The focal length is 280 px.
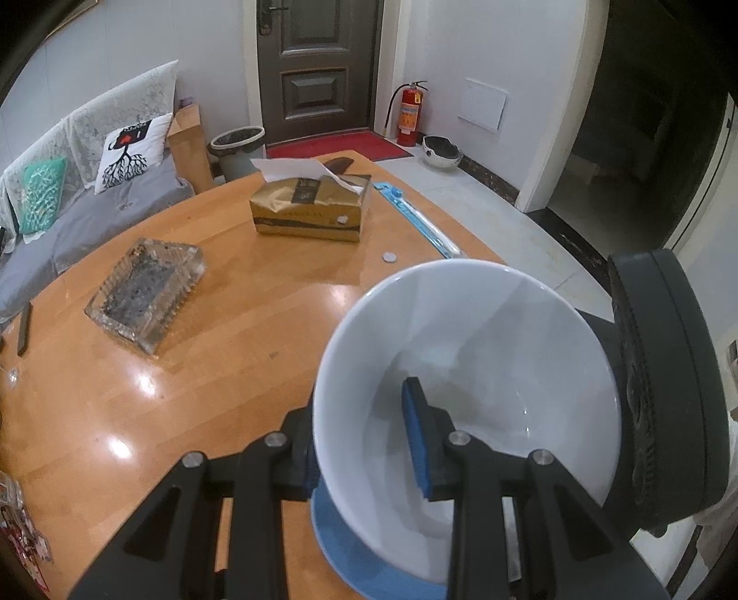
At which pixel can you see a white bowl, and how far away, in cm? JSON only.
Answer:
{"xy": [466, 369], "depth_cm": 13.3}

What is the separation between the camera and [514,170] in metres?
1.274

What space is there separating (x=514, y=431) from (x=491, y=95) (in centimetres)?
169.2

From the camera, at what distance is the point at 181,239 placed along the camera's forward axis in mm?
381

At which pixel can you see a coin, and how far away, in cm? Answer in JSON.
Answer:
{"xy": [390, 257], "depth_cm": 36.9}

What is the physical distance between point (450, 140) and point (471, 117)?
245 mm

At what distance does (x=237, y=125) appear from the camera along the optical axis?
1.239 metres

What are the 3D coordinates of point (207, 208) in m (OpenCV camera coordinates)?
(-0.292, -0.188, 0.430)

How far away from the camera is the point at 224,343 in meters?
0.281

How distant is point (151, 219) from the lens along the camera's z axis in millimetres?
416

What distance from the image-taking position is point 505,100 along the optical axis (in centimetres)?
105.6

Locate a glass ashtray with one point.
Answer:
[148,296]

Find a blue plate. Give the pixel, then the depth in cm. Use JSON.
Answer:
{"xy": [342, 549], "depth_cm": 15.1}

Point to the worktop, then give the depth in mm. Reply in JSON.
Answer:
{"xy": [222, 323], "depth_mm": 295}

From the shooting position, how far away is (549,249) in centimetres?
117.8

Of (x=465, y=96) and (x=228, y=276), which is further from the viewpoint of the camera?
(x=465, y=96)

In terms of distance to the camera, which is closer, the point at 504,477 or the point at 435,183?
the point at 504,477

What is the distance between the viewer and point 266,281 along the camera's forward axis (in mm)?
336

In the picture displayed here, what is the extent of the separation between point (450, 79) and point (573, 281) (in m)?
1.368

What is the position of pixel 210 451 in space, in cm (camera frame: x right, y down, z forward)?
(-14.8, 13.0, 21.2)

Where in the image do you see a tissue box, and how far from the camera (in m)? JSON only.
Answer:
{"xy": [309, 208], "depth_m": 0.339}

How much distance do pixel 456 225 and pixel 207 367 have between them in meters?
0.408

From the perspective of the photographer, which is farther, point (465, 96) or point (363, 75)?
point (363, 75)
